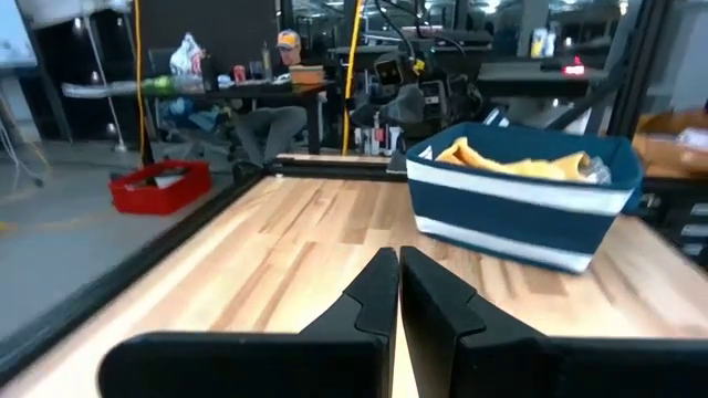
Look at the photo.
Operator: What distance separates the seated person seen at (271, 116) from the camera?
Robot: 3.15 meters
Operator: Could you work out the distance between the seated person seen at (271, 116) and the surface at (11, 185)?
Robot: 2.46 meters
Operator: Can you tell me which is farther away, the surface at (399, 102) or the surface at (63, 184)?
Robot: the surface at (63, 184)
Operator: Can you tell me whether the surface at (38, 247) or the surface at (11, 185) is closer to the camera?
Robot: the surface at (38, 247)
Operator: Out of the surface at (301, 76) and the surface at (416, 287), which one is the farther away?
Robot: the surface at (301, 76)
